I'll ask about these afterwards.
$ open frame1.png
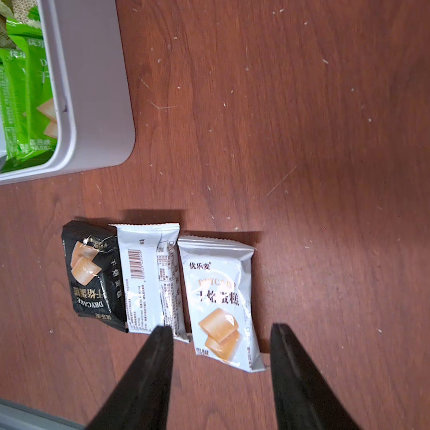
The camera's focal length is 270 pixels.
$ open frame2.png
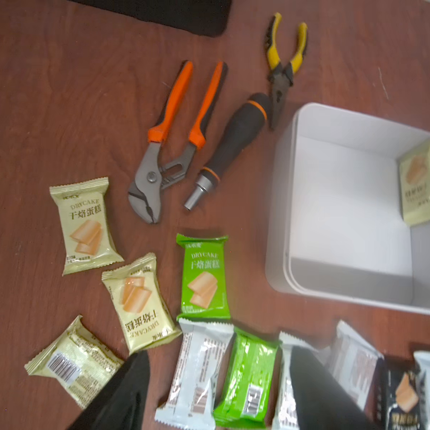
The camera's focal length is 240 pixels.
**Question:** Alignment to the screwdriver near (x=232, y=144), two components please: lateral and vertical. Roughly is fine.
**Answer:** 1 cm right / 4 cm up

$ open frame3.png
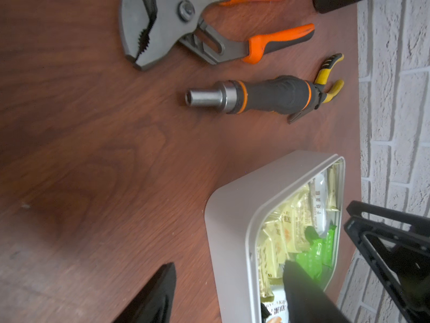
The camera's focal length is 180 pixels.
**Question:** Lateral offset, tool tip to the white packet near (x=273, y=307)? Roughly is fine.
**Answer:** 4 cm right

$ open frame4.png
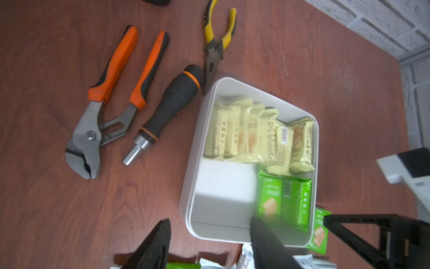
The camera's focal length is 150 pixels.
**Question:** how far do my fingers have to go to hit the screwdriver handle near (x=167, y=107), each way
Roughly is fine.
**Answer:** 6 cm left / 3 cm up / 13 cm forward

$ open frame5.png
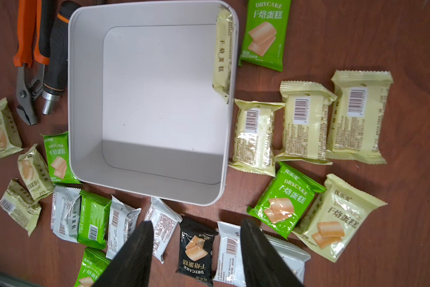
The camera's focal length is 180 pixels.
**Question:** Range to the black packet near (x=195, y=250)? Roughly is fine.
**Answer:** 23 cm

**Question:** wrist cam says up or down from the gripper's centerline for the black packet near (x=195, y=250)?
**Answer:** Down

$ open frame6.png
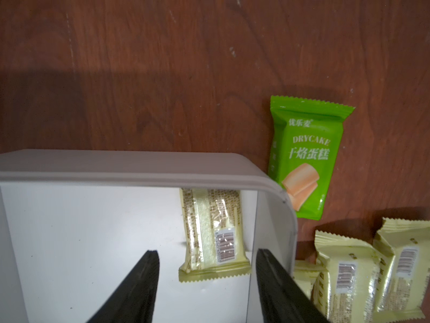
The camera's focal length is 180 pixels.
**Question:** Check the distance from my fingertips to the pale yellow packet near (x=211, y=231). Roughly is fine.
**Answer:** 3 cm

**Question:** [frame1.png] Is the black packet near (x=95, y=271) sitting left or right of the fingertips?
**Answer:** Left

